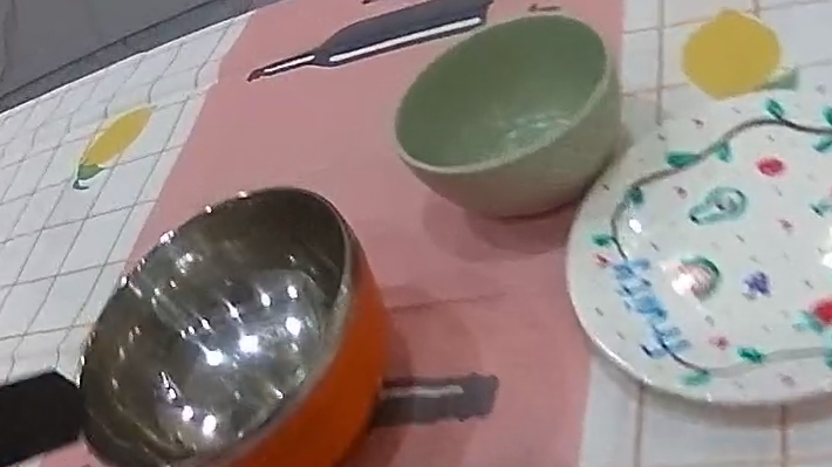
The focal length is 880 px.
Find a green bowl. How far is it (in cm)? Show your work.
Position in the image: (512, 110)
Opposite edges: (400, 156), (619, 87)
Size in pixels = √((619 − 400)² + (156 − 87)²) = 230 px
True size ≈ 9.6 cm
Depth = focal length × true size ÷ size in pixels = 880 × 9.6 ÷ 230 = 36.7 cm
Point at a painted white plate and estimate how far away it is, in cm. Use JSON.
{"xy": [770, 256], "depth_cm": 31.4}
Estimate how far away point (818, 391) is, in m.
0.27
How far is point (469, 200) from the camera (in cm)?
35.4
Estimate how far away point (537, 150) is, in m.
0.32
